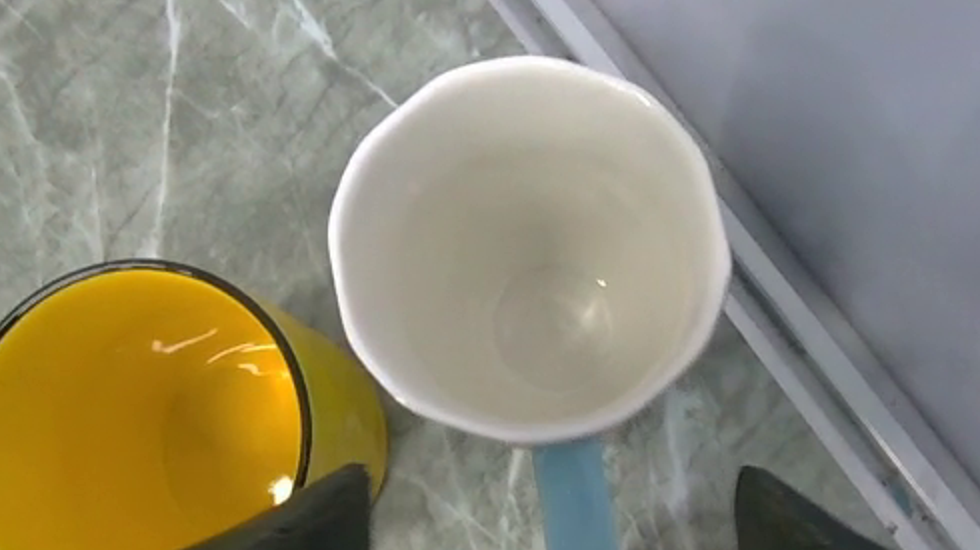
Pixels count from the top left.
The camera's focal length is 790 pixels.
How far does the hand need to go straight ahead to be even with the light blue mug located at <557, 301> in cm? about 11.7 cm
What distance is the yellow mug located at <145, 407> from the camera at in cm? about 24.4 cm
Follow the gripper's pointing line: does it get within 5 cm of the light blue mug located at <557, 301>? no
In this picture, the yellow mug located at <145, 407> is left of the gripper or right? left
